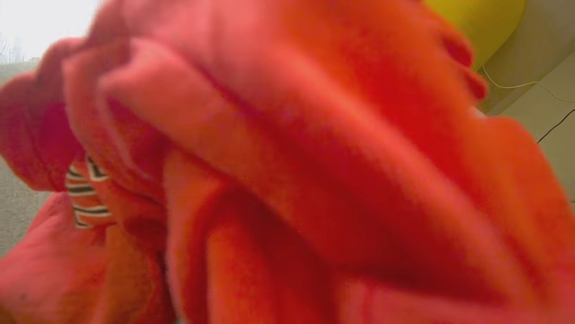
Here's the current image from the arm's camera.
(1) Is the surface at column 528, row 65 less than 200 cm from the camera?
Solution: yes
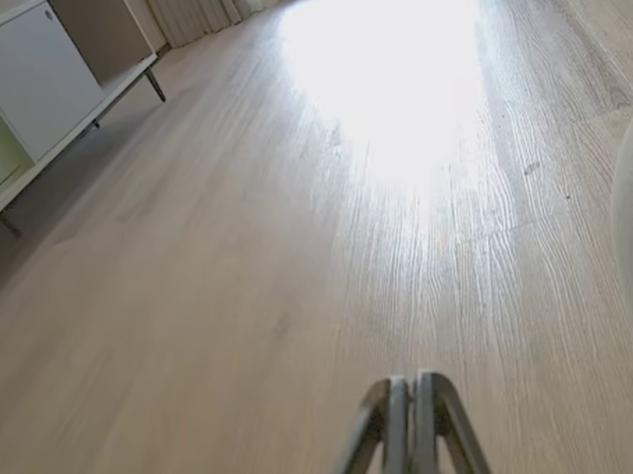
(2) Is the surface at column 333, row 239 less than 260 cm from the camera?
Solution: yes
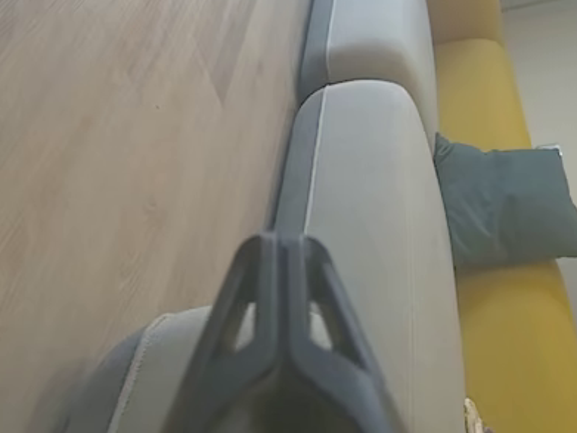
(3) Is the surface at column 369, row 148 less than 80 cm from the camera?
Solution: no
